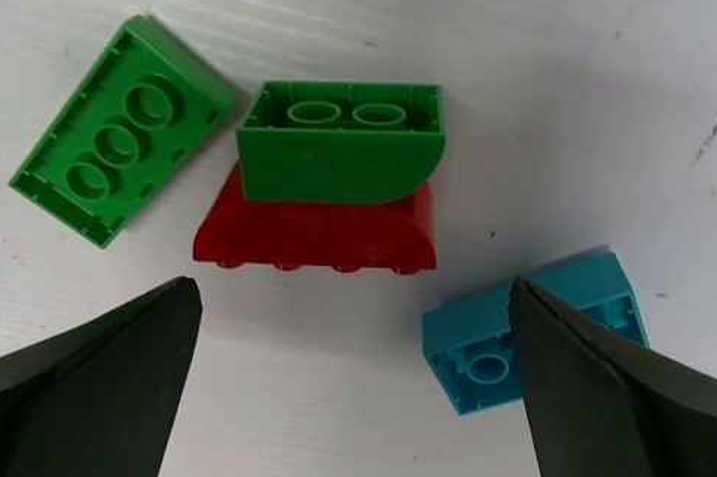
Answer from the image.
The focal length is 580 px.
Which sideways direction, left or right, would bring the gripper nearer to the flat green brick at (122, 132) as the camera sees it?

Left

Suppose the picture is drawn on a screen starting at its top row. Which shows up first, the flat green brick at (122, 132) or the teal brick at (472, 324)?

The flat green brick

